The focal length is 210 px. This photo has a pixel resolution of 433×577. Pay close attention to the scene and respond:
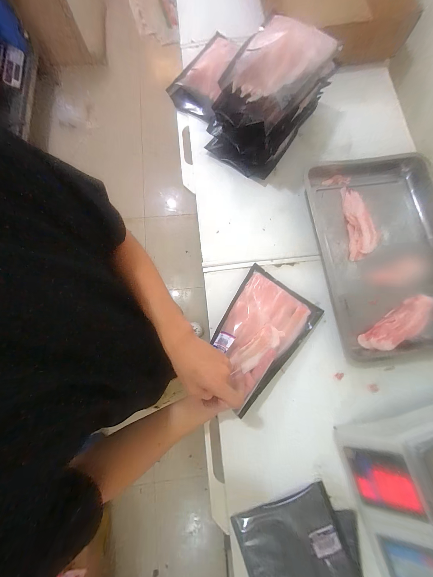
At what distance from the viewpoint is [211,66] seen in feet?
2.112

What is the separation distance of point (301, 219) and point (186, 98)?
49.4 centimetres

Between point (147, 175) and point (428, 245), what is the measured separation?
2.178 m

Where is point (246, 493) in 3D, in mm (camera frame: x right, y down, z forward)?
(64, 433, 452)

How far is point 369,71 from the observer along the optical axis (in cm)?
65.6

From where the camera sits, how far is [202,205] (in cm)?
58.6

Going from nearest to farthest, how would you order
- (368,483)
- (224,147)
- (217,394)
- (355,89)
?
(217,394), (368,483), (224,147), (355,89)

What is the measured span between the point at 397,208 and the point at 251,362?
0.576 meters

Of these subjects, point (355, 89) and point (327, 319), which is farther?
point (355, 89)

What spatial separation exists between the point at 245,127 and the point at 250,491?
2.656 feet

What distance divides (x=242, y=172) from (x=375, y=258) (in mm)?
417

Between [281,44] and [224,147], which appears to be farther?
[224,147]

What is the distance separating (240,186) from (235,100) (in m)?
0.179

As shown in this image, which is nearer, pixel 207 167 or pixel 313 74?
pixel 313 74

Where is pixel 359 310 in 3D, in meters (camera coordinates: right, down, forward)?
(0.346, 0.052, 0.518)

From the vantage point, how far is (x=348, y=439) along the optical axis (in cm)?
44.5

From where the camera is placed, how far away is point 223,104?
0.485 metres

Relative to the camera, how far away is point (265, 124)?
1.553 feet

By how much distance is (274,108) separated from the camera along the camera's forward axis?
1.420 feet

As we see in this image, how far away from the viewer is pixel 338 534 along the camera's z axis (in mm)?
427

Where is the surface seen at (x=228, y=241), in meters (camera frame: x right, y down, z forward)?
(0.032, -0.123, 0.564)

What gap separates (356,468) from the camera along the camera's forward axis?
433mm

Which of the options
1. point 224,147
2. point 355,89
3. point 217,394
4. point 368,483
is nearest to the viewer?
point 217,394
